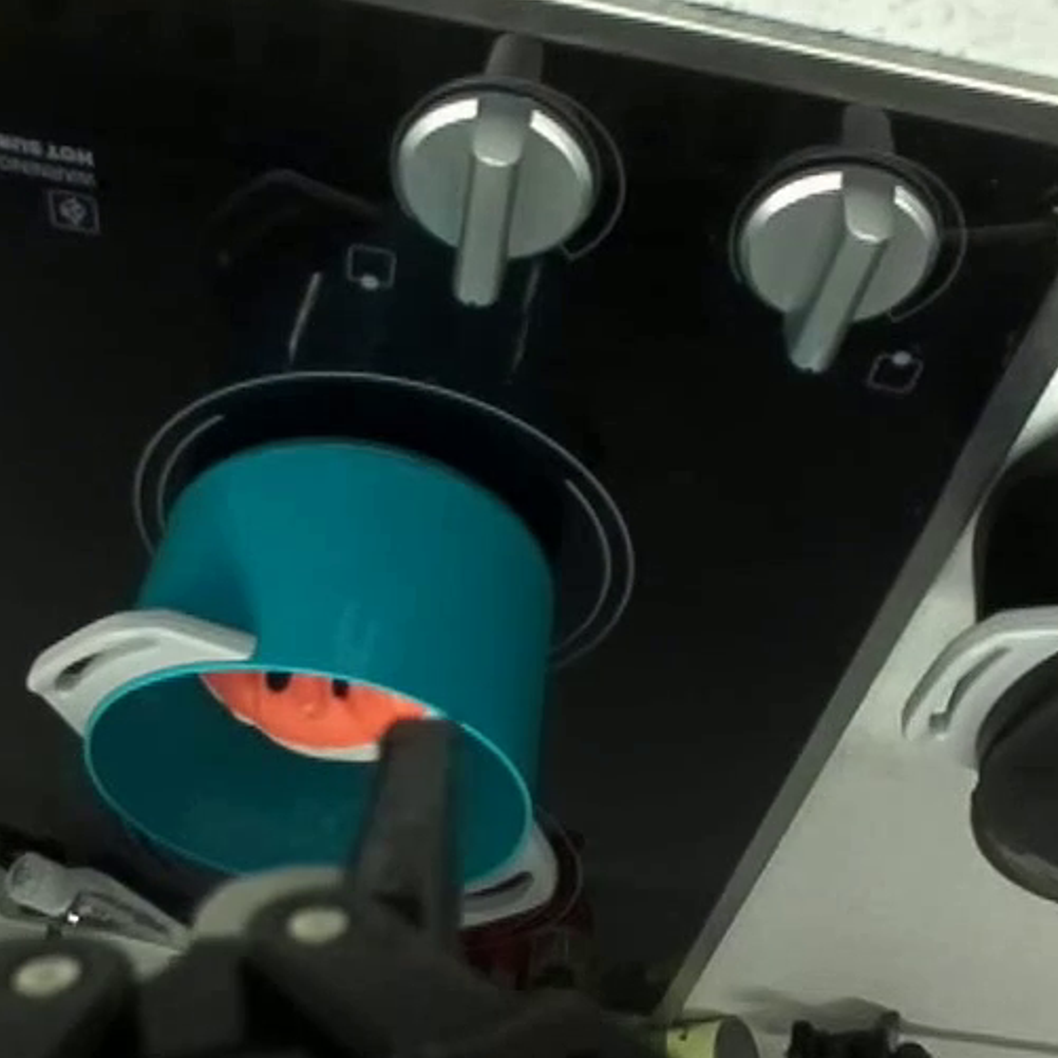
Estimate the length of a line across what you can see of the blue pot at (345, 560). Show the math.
Real size ≈ 12.5 cm
Edge pixels: (53, 647), (546, 668)
Size in the image = √((546 − 53)² + (668 − 647)²) = 493 px
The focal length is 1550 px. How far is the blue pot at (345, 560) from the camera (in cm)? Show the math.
Distance = focal length × real size ÷ size in the image = 1550 × 12.5 ÷ 493 = 39.3 cm
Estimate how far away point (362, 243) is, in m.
0.357
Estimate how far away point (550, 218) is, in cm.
33.7
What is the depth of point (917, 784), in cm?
53.2
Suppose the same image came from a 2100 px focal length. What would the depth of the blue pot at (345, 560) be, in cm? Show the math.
Distance = focal length × real size ÷ size in the image = 2100 × 12.5 ÷ 493 = 53.2 cm
